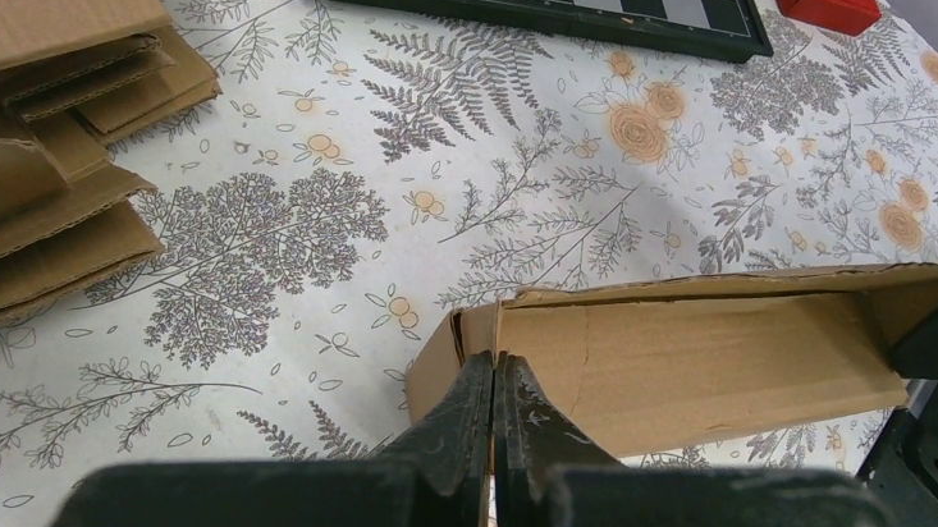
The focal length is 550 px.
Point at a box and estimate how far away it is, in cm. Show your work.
Location: (708, 357)
Opposite edges: (686, 279), (699, 443)
Apparent size = √((699 - 686)² + (443 - 279)²) = 165 px
True size ≈ 5.5 cm
Distance from the camera = focal length · true size / apparent size = 550 · 5.5 / 165 = 18.3 cm
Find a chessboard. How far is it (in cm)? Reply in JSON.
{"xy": [696, 21], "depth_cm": 38.3}
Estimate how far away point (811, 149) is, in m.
0.405
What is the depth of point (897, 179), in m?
0.425
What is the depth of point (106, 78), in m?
0.203
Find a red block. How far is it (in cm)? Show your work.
Location: (855, 10)
Opposite edges: (781, 10), (879, 10)
Apparent size = 879 - 781 = 98 px
True size ≈ 8.5 cm
Distance from the camera = focal length · true size / apparent size = 550 · 8.5 / 98 = 47.7 cm
